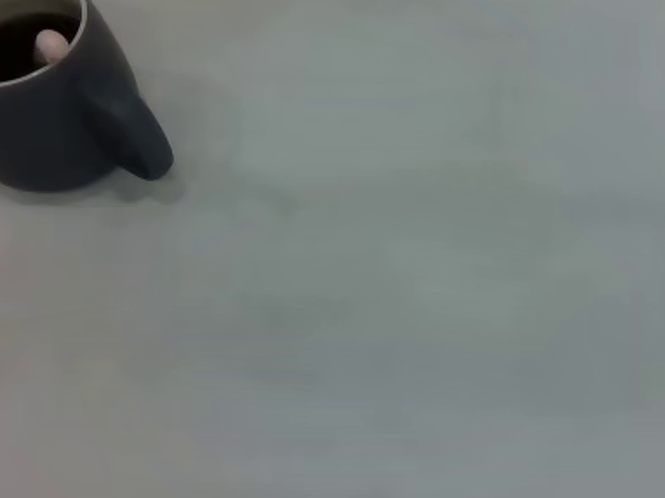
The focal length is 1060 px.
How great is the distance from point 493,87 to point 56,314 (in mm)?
268

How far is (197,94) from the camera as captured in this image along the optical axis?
1.998 feet

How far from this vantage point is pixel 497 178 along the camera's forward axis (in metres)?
0.57

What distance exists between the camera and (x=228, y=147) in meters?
0.59

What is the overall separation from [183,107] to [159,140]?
6.2 cm

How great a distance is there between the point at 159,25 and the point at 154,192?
11.9 centimetres

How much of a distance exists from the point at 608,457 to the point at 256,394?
0.17 metres

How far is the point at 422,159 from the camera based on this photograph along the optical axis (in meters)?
0.58

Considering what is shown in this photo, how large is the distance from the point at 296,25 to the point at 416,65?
3.03 inches

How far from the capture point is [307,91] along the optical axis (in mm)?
607

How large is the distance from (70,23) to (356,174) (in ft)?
0.54

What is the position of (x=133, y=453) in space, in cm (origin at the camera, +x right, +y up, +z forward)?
(-9.2, -9.5, 49.9)

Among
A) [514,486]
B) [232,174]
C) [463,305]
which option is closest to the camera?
[514,486]

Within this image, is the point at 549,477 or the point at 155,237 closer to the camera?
the point at 549,477

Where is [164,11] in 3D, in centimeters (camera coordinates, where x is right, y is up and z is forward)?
(-9.9, 14.1, 64.2)

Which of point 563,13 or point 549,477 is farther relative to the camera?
point 563,13

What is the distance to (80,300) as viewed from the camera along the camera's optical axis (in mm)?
543

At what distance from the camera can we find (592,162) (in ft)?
1.87

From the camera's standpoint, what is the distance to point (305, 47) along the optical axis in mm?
624

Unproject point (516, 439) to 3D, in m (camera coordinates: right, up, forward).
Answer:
(0.086, -0.090, 0.491)

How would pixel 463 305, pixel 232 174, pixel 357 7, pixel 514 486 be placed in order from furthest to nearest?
pixel 357 7, pixel 232 174, pixel 463 305, pixel 514 486

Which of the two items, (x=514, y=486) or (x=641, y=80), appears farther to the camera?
(x=641, y=80)

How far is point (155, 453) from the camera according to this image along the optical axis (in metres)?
0.50
